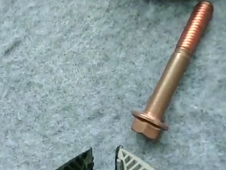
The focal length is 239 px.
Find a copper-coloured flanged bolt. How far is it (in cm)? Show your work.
Position in the image: (169, 80)
Opposite edges: (144, 134), (195, 6)
Apparent span = √((195 − 144)² + (134 − 6)²) = 138 px
Physical span ≈ 7.2 cm
Distance from the camera = focal length × physical span ÷ apparent span = 239 × 7.2 ÷ 138 = 12.5 cm
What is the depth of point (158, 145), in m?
0.131
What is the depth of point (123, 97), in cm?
13.7
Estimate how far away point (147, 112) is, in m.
0.122
